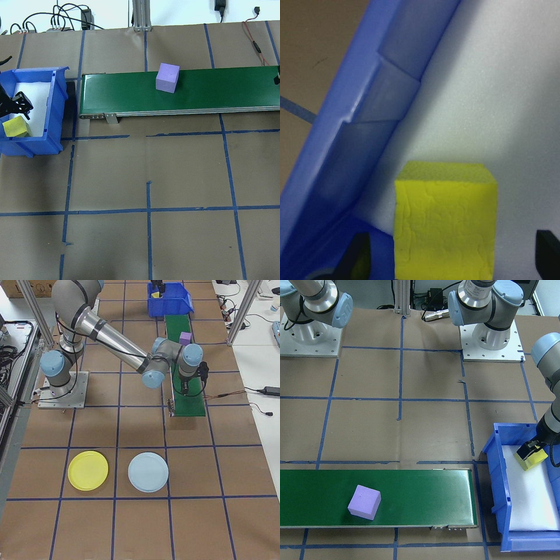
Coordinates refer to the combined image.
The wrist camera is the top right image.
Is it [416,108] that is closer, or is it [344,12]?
[416,108]

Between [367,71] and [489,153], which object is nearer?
[367,71]

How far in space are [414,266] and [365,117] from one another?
9.3 cm

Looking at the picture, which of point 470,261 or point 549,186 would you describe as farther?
point 549,186

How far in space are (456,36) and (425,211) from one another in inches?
5.12

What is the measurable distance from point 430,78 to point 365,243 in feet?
0.42

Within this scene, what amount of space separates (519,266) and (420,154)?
4.77 inches

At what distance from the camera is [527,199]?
0.682ft

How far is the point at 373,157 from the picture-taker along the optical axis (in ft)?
0.63

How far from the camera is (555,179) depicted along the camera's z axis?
0.20 m

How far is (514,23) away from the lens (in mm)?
196

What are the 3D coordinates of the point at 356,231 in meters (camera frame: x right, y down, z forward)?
(-0.049, 0.071, 0.212)

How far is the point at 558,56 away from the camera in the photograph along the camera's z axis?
19.5 cm

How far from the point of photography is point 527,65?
0.652 feet

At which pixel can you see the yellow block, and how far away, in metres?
(446, 224), 0.153 metres

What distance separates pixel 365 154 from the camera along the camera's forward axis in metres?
0.17

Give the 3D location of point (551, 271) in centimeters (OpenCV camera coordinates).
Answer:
(5.9, 5.9, 11.9)

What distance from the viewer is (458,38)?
20.2 centimetres
